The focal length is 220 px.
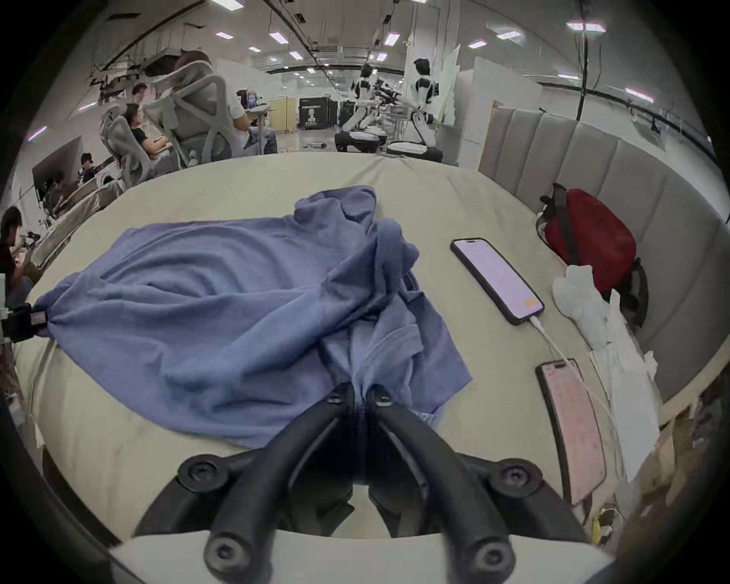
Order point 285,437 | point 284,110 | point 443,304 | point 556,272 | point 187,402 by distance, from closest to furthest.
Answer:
point 285,437 < point 187,402 < point 443,304 < point 556,272 < point 284,110

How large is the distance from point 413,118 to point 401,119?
78.4cm

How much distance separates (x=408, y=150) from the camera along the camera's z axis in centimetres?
218.9

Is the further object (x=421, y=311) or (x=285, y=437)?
(x=421, y=311)

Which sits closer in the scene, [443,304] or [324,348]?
[324,348]

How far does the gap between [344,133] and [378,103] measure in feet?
2.340

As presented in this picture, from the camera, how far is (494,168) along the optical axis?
690 mm

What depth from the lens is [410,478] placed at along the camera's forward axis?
1.94 inches

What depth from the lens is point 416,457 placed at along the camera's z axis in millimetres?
54

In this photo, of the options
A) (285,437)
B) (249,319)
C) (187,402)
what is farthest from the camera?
(249,319)

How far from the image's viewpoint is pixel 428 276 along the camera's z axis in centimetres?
25.5

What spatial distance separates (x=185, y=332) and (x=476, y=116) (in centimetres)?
313.9

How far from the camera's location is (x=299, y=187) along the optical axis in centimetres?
43.3

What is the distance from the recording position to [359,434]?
83 millimetres

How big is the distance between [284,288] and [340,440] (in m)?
0.157

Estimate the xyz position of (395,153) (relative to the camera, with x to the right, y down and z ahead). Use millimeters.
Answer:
(374, -1681, 2268)

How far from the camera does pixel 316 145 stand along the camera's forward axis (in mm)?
3351

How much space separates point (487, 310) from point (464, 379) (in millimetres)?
105

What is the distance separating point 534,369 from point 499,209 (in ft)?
1.494

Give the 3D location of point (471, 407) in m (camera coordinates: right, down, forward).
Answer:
(0.087, 0.095, 0.147)

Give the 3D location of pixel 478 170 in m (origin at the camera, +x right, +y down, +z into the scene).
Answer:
(0.523, -0.564, 0.808)

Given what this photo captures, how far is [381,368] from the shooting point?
0.121 meters

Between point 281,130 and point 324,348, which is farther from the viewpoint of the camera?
point 281,130
